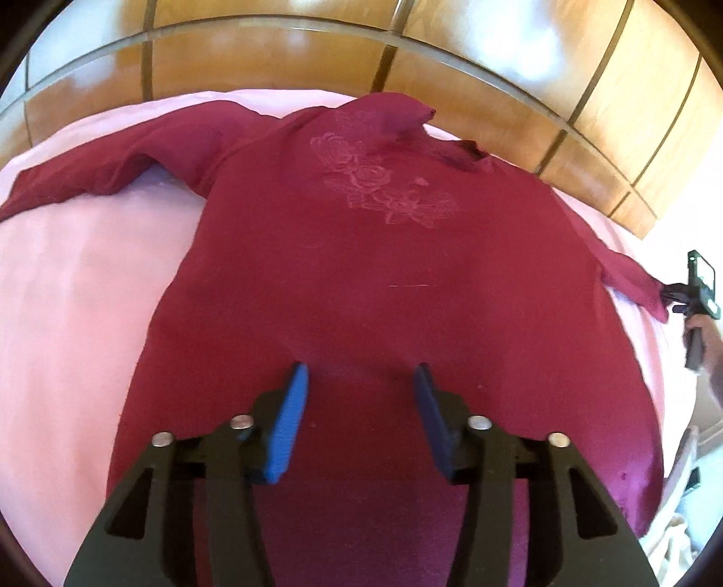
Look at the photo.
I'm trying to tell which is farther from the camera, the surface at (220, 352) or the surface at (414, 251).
The surface at (414, 251)
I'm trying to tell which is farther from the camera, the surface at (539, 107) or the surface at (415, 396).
The surface at (539, 107)
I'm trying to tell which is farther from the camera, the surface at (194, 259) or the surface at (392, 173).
The surface at (392, 173)
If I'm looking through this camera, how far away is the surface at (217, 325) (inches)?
About 4.5 inches
